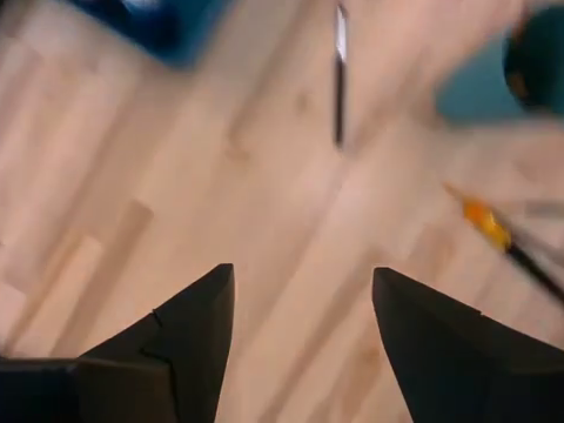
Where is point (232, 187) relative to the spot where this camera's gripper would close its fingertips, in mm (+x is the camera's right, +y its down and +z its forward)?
(-55, -44, 260)

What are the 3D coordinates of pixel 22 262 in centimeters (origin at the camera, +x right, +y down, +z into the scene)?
(-25.2, 5.0, 35.8)

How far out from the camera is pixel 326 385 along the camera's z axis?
395 mm

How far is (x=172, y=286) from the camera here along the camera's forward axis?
0.373 metres

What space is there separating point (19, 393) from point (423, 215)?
392mm

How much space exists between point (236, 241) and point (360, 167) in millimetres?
142

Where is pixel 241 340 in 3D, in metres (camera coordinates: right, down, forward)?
(-0.041, 0.131, 0.383)

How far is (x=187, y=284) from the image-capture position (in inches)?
14.72

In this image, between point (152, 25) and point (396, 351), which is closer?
point (396, 351)

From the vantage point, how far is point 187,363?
65 mm

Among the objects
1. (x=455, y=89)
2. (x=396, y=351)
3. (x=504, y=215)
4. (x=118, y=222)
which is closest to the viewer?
(x=396, y=351)

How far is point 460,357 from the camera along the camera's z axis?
0.219ft

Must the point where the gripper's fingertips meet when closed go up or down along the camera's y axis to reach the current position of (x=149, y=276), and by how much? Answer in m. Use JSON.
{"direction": "down", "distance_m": 0.044}

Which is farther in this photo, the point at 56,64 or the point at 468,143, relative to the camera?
the point at 468,143

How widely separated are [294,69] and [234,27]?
0.069 meters

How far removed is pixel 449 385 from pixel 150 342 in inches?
2.13

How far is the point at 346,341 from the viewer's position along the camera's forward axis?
0.393 meters

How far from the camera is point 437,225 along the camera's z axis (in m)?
0.391

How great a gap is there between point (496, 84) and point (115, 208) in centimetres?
33.3

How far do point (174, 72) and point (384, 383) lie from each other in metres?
0.379

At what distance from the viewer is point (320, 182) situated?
377mm

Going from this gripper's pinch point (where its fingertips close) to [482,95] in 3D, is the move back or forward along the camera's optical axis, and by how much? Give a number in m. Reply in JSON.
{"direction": "forward", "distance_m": 0.177}

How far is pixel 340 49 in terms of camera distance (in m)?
0.366

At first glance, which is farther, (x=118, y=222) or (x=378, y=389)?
(x=378, y=389)

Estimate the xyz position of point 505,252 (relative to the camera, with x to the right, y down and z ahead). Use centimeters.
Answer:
(23.1, 4.2, 39.8)

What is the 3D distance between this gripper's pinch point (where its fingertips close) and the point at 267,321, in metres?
0.290

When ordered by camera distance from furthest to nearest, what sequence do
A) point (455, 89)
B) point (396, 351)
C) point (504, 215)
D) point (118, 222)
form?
point (504, 215) → point (118, 222) → point (455, 89) → point (396, 351)
